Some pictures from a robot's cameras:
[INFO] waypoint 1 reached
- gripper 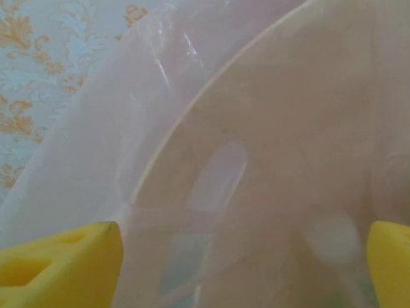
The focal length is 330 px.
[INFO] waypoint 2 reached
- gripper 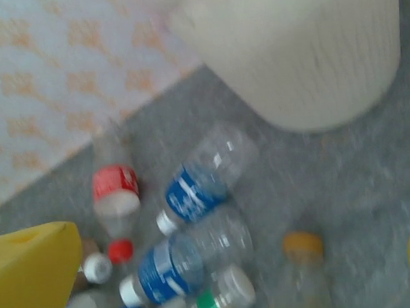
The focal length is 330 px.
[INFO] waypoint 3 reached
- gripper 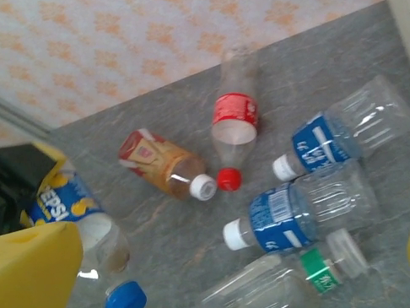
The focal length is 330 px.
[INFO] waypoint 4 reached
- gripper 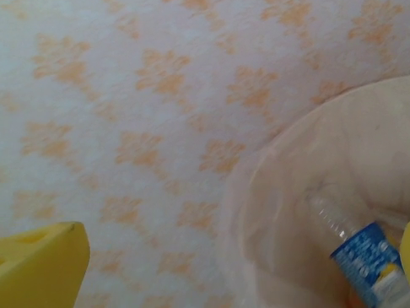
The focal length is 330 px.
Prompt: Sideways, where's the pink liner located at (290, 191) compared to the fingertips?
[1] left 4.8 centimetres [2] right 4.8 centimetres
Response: 2

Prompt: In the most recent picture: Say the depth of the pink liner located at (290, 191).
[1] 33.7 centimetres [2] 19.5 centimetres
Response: 1

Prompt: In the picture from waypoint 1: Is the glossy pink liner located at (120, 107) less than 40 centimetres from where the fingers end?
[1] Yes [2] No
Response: 1

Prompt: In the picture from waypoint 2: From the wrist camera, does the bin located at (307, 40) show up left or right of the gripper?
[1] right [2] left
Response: 1

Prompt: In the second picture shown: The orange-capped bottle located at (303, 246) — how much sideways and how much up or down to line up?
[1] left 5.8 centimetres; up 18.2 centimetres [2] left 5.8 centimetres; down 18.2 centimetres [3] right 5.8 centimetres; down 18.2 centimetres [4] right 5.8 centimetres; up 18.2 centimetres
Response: 3

